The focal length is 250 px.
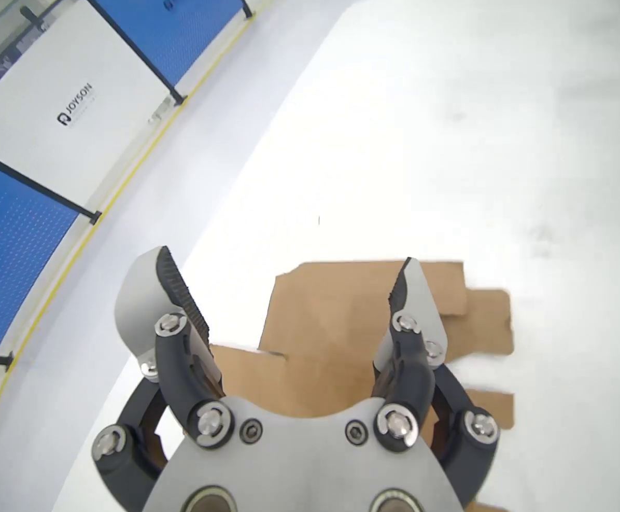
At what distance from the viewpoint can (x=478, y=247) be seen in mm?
174

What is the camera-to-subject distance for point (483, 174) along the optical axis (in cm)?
19.3

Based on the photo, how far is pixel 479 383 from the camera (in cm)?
14.3

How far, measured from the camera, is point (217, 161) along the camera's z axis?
1.677 meters

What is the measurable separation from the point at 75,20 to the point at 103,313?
86.00 inches

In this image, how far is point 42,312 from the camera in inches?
71.03

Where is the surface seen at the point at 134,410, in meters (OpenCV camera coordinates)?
(-0.060, 0.053, 0.079)

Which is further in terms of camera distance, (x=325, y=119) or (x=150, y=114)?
(x=150, y=114)

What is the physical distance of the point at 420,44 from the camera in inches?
11.23

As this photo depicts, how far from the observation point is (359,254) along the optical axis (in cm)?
20.7

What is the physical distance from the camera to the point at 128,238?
1.706 m

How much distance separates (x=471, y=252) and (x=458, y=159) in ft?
0.281

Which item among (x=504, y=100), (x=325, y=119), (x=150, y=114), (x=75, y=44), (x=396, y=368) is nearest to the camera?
(x=396, y=368)

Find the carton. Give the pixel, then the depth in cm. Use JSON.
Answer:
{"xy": [332, 331], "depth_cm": 17.6}

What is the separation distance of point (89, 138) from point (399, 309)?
8.933 ft

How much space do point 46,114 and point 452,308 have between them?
2.715 meters

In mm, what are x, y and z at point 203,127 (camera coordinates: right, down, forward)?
(-858, -1037, 1964)

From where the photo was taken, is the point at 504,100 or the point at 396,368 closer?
the point at 396,368
